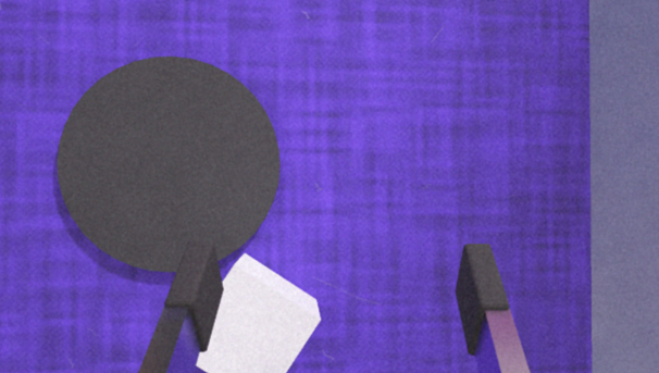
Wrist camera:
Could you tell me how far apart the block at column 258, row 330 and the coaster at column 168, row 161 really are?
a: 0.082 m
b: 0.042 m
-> a
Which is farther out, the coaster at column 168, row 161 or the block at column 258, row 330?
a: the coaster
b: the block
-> a
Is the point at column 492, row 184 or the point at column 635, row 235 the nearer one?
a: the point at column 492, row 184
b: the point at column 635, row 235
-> a
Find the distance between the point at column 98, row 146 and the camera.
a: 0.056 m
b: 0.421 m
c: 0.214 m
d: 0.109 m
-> c
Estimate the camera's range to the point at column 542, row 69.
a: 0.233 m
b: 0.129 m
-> a
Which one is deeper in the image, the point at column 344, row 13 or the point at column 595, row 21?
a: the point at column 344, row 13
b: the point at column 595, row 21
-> b
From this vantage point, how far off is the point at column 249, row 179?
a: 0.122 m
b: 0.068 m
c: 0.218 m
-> c
